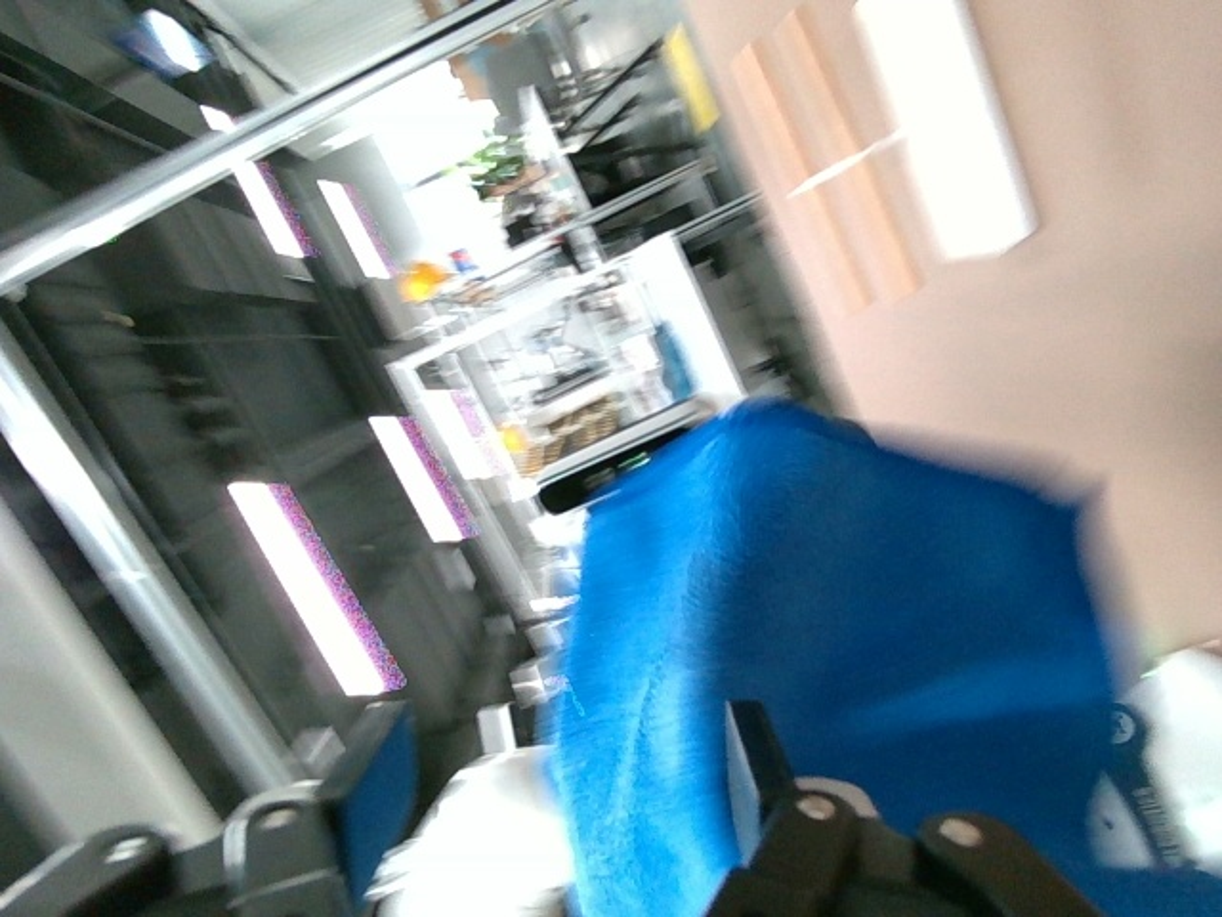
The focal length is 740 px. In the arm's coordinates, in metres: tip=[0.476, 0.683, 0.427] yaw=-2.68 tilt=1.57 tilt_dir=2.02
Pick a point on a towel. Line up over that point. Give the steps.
Towel: pixel (841, 631)
Spot straight below the gripper: right of the picture
Gap right in the picture ≈ 0.022 m, ignoring height (the point only appears left of the landing spot because of the viewpoint)
Gap up in the picture ≈ -0.035 m
Picture right, in the arm's axes = (cos(yaw), sin(yaw)) = (cos(-2.68), sin(-2.68)) = (-0.895, -0.445)
Picture up, in the arm's axes = (-sin(yaw), cos(yaw)) = (0.445, -0.895)
Move = gap right × picture right + gap up × picture up = 0.022 × (-0.895, -0.445) + (-0.035) × (0.445, -0.895) = (-0.035, 0.022) m
Goal = tip + move = (0.476, 0.683) + (-0.035, 0.022) = (0.441, 0.705) m
Distance to move = √((-0.035)² + 0.022²) = 0.041 m
Lined up before the move (within 0.02 m)? 0.041 ≥ 0.02, so no
